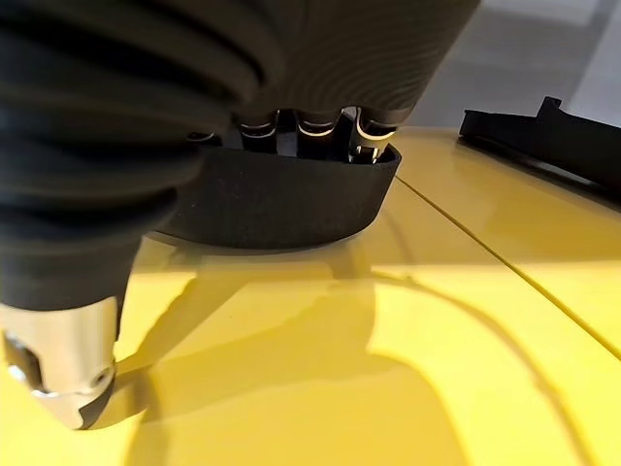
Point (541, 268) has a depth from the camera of 6.2 inches.
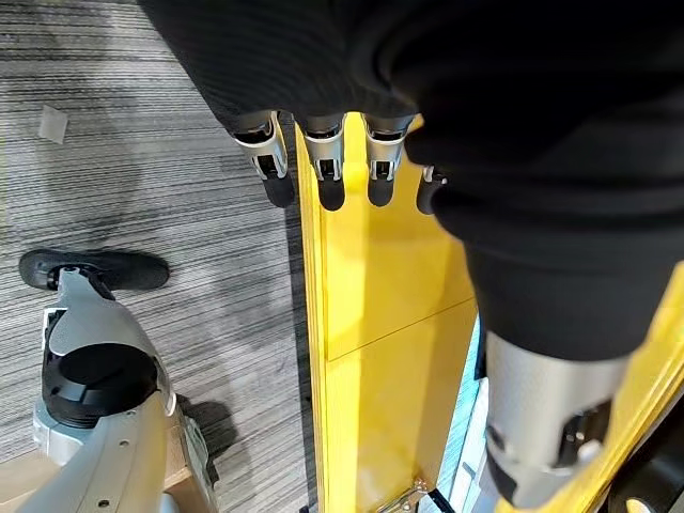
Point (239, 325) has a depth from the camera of 29.0 inches.
